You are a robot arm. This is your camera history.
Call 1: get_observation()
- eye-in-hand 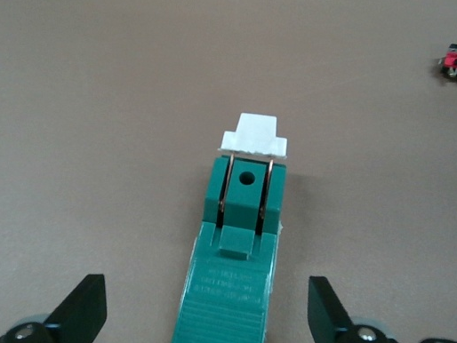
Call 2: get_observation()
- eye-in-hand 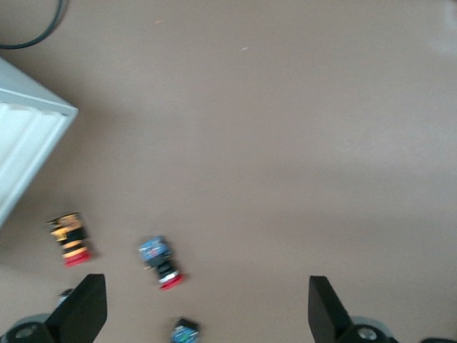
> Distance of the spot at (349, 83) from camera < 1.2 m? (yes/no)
Yes
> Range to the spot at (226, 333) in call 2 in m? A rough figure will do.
0.55
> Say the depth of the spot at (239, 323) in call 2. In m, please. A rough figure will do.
0.55
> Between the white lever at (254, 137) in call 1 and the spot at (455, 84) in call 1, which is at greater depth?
spot at (455, 84) in call 1
